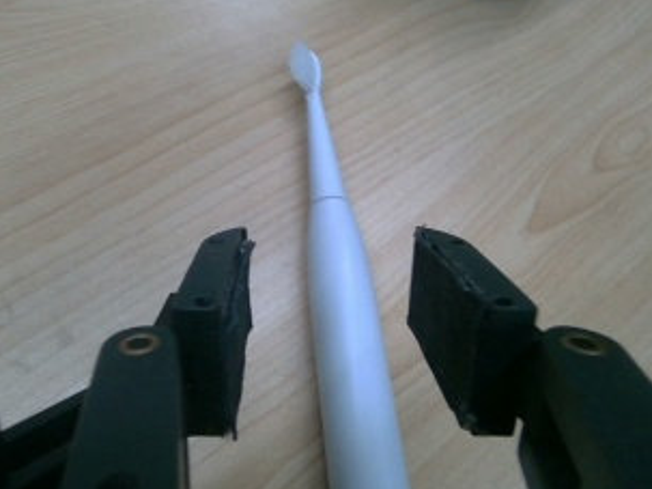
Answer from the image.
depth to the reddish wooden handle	not in this picture
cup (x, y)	not visible
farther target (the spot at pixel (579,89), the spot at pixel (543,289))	the spot at pixel (579,89)
